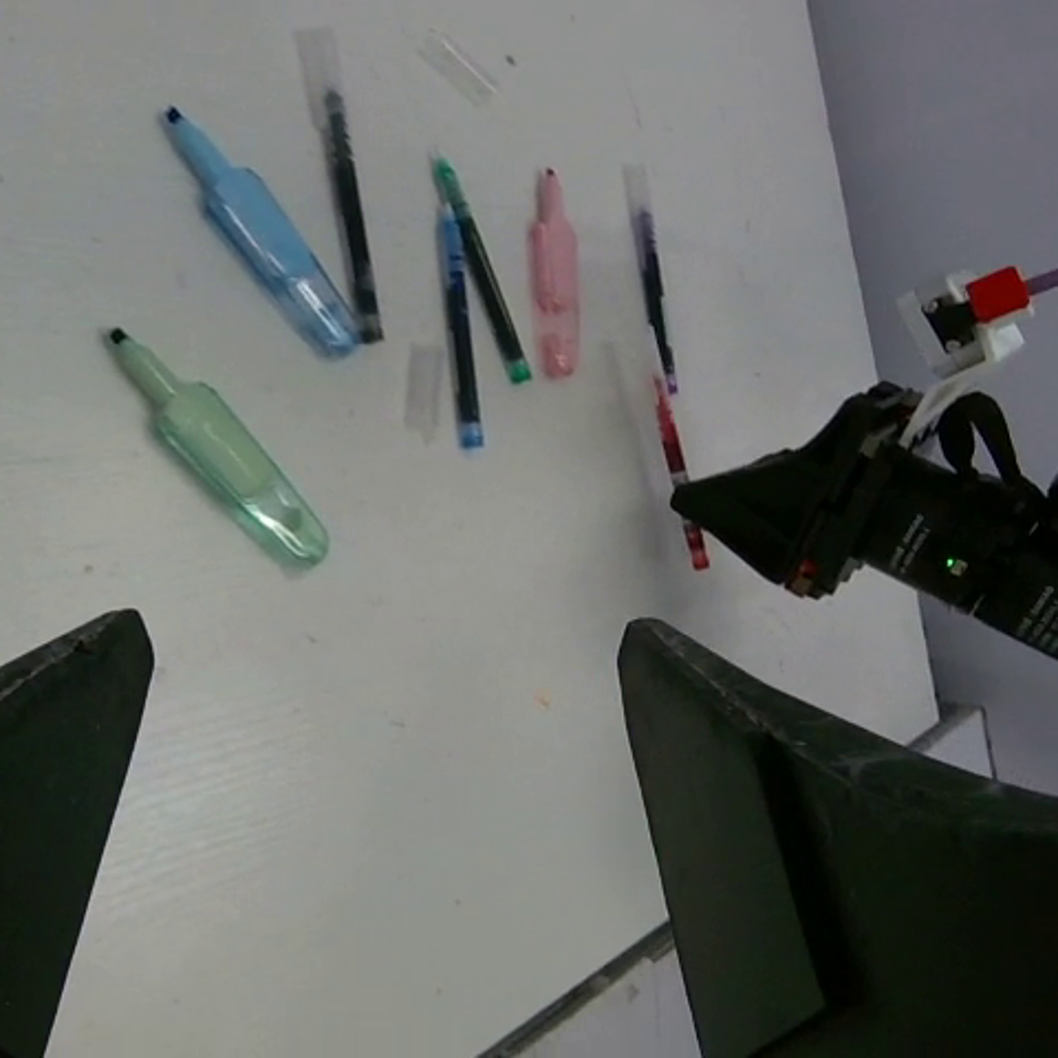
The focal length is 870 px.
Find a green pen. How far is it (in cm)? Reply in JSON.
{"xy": [195, 419], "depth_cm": 31.9}
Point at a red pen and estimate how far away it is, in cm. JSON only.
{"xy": [552, 232], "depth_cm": 45.9}
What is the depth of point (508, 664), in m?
0.422
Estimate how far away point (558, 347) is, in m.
0.458
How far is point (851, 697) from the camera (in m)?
0.630
